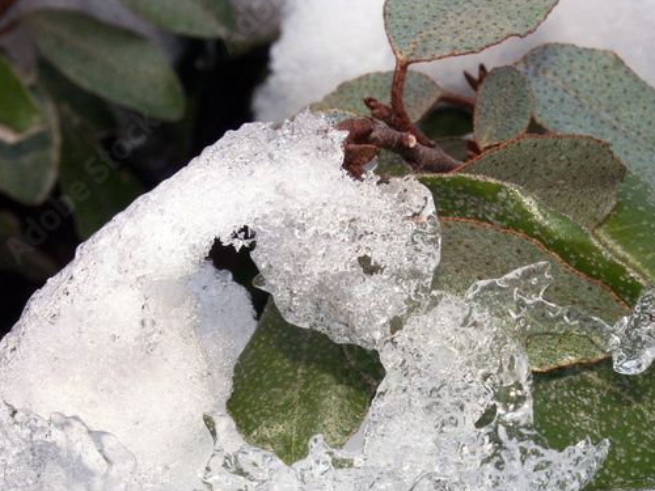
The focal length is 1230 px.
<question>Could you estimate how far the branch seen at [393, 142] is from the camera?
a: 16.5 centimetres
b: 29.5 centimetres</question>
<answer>a</answer>
